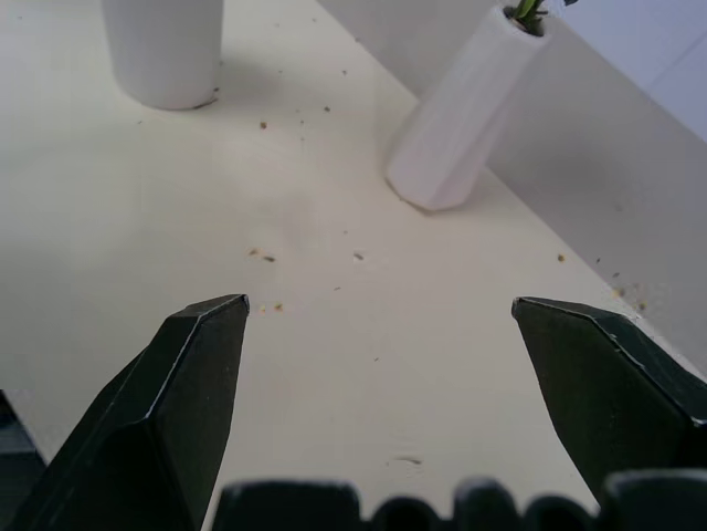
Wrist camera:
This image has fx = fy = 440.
Prompt: Now determine: the spot at pixel column 604, row 276 or the spot at pixel column 139, row 393, which is farther from the camera?
Response: spot at pixel column 604, row 276

Prompt: How far from the camera would you say the spot at pixel column 210, row 441 is? In centimetres, please. A rough figure will do. Number only.
Response: 8

Prompt: I need to know: is the spot at pixel column 176, row 70 nearer the camera than the spot at pixel column 303, row 113 is? Reply YES or NO.
Response: YES

Prompt: Verify: the spot at pixel column 209, row 25 has smaller depth from the camera than the spot at pixel column 233, row 319. Reply YES or NO.
Response: NO

Prompt: What is the distance between the spot at pixel column 210, row 441 and the spot at pixel column 604, row 276, measured point to point? In centimetres, please. A rough figure will do. Number only.
Response: 44

Prompt: Not the pixel distance, the real one: how far is the spot at pixel column 139, row 393 from the spot at pixel column 209, row 25? In centimetres, please. A rough figure will do. Number only.
Response: 29

Prompt: Distance of the spot at pixel column 303, row 113 relative to the spot at pixel column 176, row 70? In centimetres, please. A rough figure will do. Number only.
Response: 11

